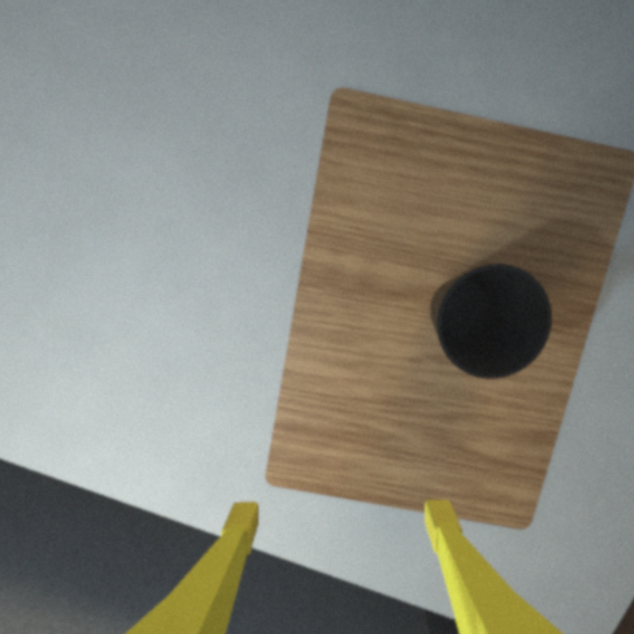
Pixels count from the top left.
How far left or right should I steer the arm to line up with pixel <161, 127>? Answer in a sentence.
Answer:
The side-to-side move that centers the gripper on pixel <161, 127> is 141 mm left.
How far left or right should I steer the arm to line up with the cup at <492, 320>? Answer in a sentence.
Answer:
The side-to-side move that centers the gripper on the cup at <492, 320> is 126 mm right.
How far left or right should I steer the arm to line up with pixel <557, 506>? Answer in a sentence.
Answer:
The side-to-side move that centers the gripper on pixel <557, 506> is 202 mm right.
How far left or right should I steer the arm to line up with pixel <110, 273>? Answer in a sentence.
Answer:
The side-to-side move that centers the gripper on pixel <110, 273> is 193 mm left.
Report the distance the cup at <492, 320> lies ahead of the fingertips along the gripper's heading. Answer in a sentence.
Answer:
Only counting the approach direction, the cup at <492, 320> is forward of the fingertip plane by 252 mm.
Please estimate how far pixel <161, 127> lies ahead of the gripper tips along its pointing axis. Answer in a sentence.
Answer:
Depth-wise, along the approach, pixel <161, 127> lies in front of the fingers by 268 mm.
